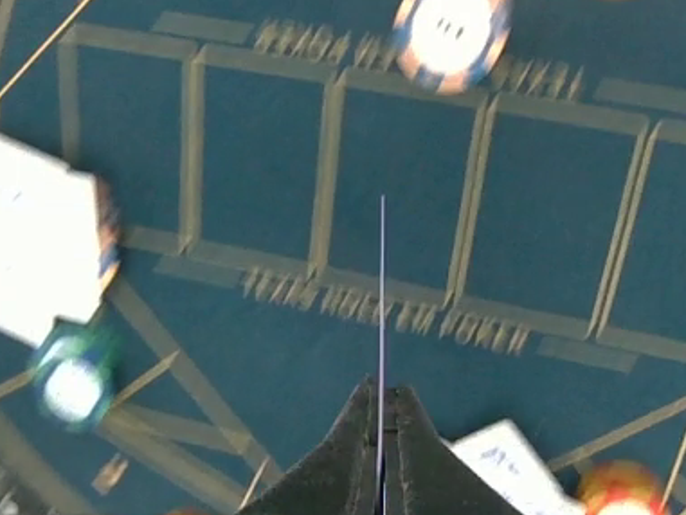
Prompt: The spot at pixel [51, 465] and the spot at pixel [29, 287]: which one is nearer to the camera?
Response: the spot at pixel [29, 287]

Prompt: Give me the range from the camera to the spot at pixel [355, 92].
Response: 295 mm

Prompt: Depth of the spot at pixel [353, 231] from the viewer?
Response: 314 mm

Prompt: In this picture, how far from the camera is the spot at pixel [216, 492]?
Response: 381 mm

